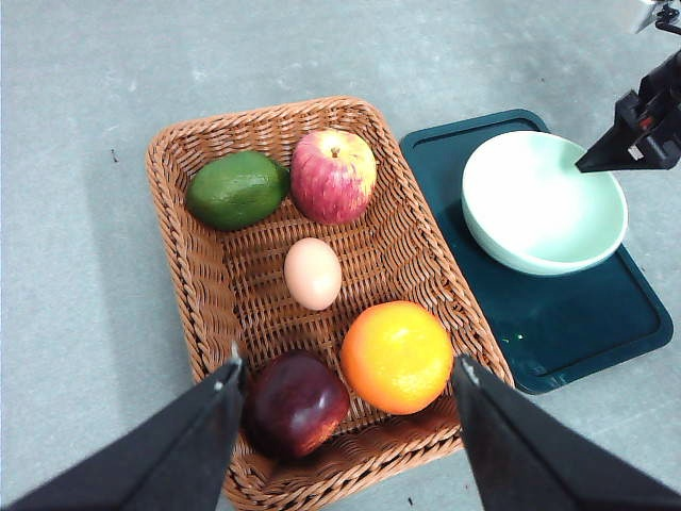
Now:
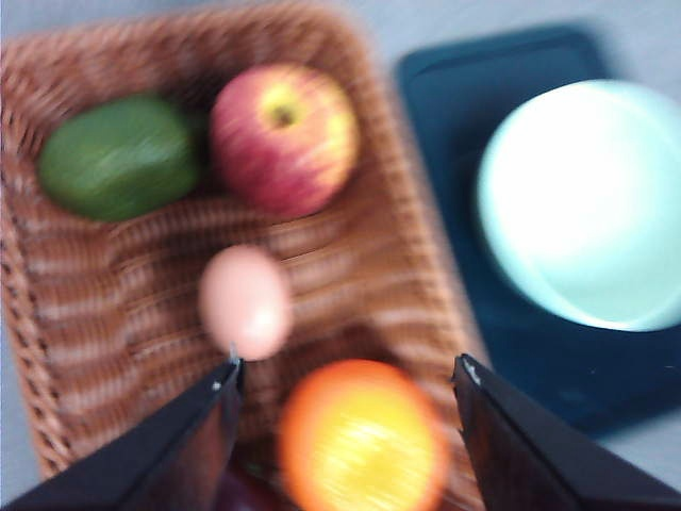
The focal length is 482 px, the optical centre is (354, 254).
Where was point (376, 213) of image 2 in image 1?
[395, 216]
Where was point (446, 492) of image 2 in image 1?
hidden
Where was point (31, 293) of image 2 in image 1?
[187, 257]
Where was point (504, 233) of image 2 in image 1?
[480, 218]
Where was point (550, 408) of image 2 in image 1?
[539, 355]
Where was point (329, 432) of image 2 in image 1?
[377, 333]
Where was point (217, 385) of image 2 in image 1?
on the gripper
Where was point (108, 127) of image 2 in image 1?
[232, 165]
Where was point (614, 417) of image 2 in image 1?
[591, 361]
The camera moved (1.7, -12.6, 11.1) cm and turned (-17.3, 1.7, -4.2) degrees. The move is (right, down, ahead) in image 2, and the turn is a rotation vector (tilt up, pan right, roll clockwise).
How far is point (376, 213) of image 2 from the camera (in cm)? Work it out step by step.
In image 1: (395, 216)
Lens distortion: small
With the camera's turn undone = (395, 216) rotated by (17.3, -1.7, 4.2) degrees = (391, 64)
Parallax in y = 64 - 213 = -149 px
Pixels from centre = 64 - 254 = -190 px
Depth = (focal length × move down - pixels from centre × move ahead) / parallax = (482 × (-12.6) - (-190) × 11.1) / (-149) = (-6073.2 - (-2109)) / (-149) = -3964.2 / (-149) = 26.6 cm
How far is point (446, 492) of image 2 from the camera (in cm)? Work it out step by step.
In image 1: hidden, so can't triangulate
Depth by eye ≈ 25.5 cm
